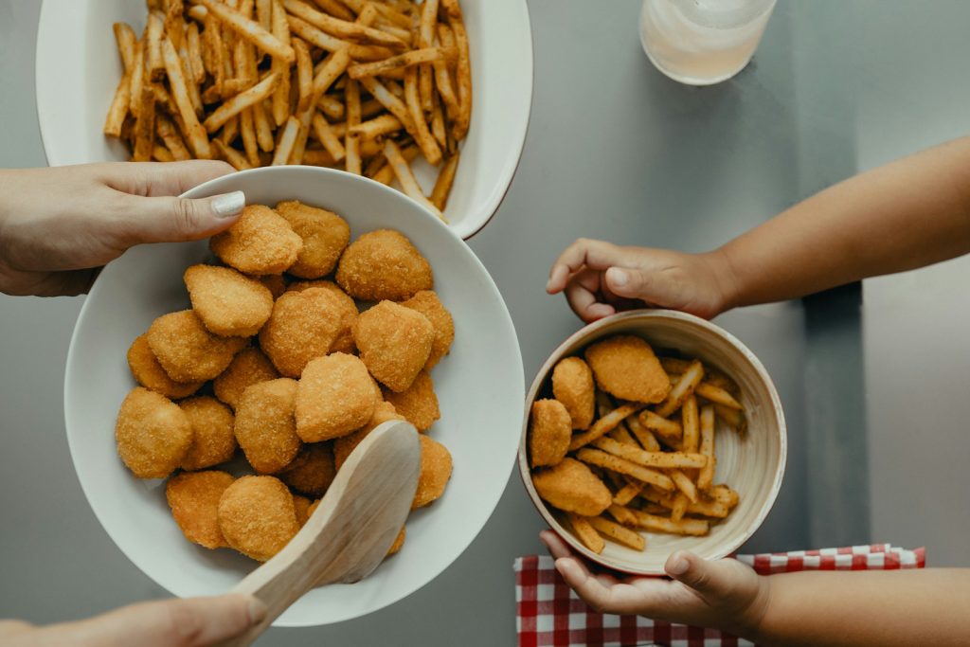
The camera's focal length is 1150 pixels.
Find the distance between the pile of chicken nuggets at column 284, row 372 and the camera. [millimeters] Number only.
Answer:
609
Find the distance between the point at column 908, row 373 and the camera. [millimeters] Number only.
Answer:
784
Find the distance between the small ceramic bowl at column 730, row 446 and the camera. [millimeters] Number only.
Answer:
720
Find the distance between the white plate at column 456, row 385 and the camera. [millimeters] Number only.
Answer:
640
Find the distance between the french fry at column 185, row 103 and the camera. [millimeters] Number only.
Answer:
692
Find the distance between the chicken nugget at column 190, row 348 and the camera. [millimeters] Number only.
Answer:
581
